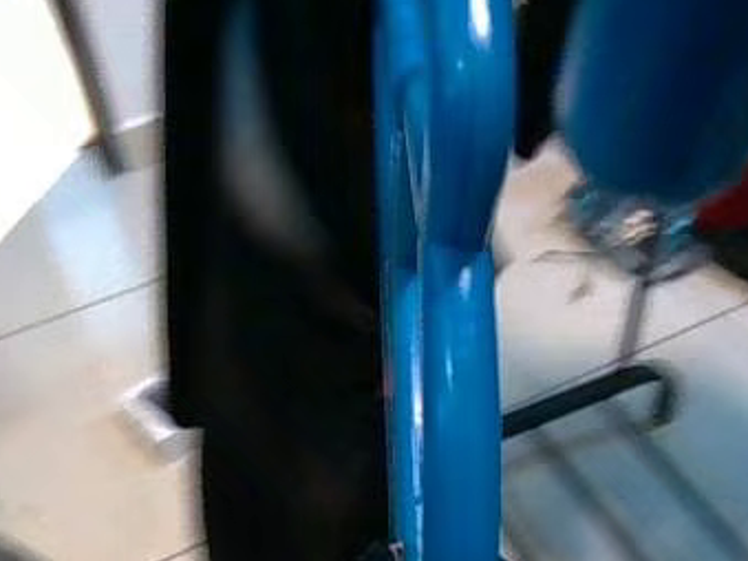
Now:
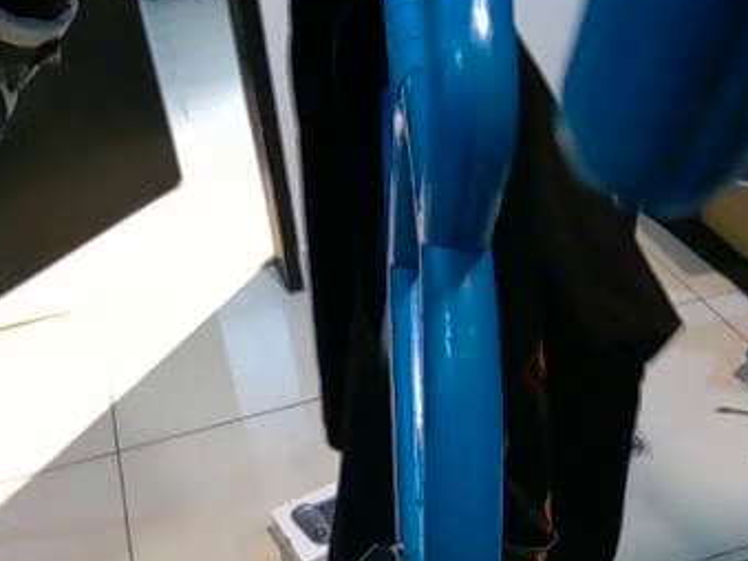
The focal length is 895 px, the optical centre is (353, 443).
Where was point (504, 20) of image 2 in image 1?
on the gripper
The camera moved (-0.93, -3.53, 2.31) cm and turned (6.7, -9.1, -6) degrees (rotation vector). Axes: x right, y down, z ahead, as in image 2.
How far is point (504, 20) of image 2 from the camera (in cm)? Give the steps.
Same point in image 1: it moves with the camera, so can't triangulate
Estimated depth ≈ 6.7 cm
